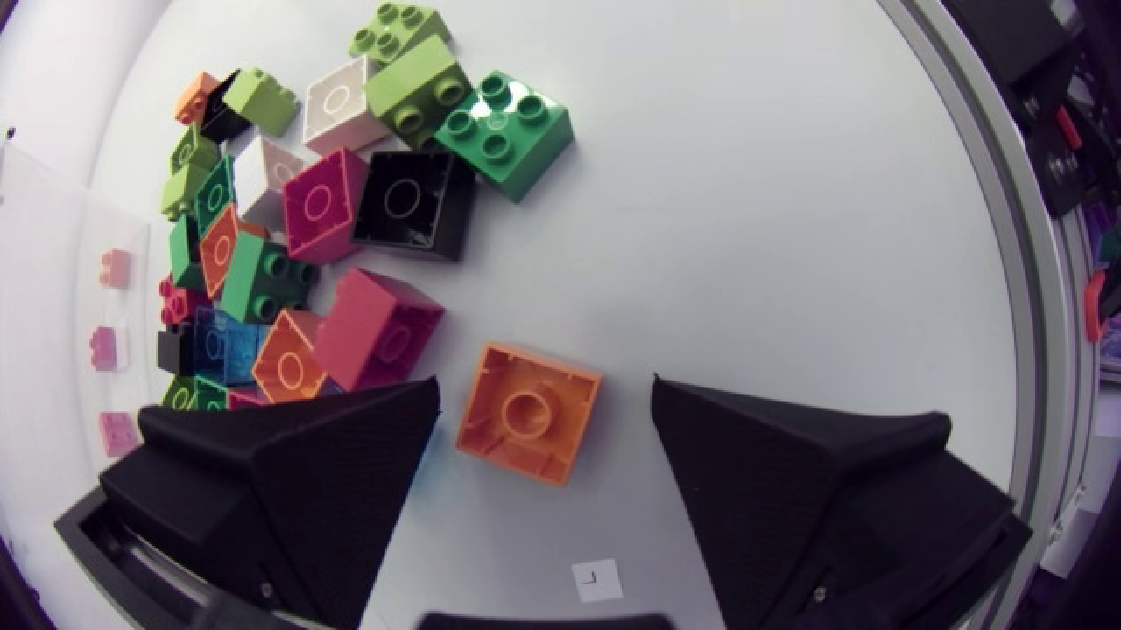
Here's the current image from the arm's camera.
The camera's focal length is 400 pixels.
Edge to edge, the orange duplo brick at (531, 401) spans 1.2 inches.
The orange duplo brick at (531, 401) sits 4.1 inches from the camera.
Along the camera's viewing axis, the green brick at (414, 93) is 4.3 inches out.
